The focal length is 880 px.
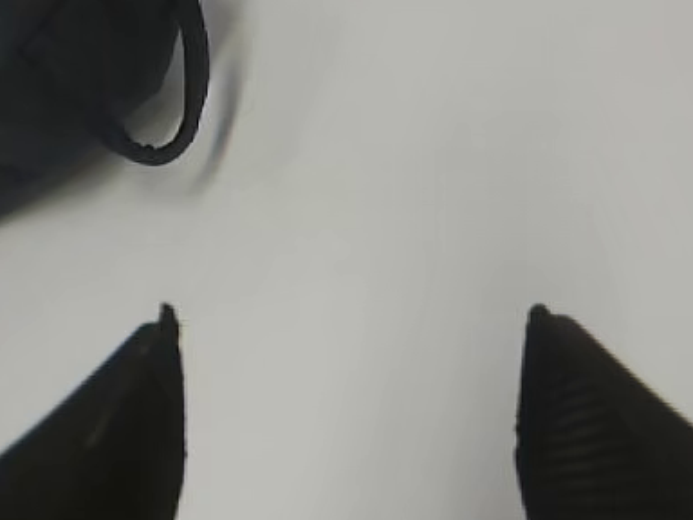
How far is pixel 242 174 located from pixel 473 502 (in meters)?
0.245

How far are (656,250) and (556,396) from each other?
47.3 cm

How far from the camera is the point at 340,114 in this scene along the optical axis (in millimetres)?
595

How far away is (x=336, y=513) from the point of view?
457 millimetres

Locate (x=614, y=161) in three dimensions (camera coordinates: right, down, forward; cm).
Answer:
(17.8, -6.5, 58.2)

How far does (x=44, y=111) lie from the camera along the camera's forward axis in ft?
1.485

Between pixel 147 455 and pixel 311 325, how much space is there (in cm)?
41.0

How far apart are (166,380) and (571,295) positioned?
1.461ft

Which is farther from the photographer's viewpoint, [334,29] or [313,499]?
[334,29]

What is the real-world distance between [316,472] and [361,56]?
30.0cm

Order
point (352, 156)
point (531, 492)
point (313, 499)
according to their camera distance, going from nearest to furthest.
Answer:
1. point (531, 492)
2. point (313, 499)
3. point (352, 156)

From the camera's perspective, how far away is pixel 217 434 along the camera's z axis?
1.562 feet

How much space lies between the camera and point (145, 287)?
521mm

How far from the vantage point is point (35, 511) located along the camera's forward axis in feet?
0.254

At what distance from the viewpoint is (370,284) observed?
1.729ft

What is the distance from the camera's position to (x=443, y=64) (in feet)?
2.044

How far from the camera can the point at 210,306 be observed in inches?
20.31

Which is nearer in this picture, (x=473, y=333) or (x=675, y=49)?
(x=473, y=333)

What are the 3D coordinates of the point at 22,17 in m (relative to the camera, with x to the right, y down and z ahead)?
(-0.154, -0.116, 0.420)

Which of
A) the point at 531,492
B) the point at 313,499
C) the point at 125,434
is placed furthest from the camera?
the point at 313,499

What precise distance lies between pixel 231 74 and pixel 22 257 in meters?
0.188

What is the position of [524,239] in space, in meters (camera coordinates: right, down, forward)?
(0.110, -0.013, 0.547)
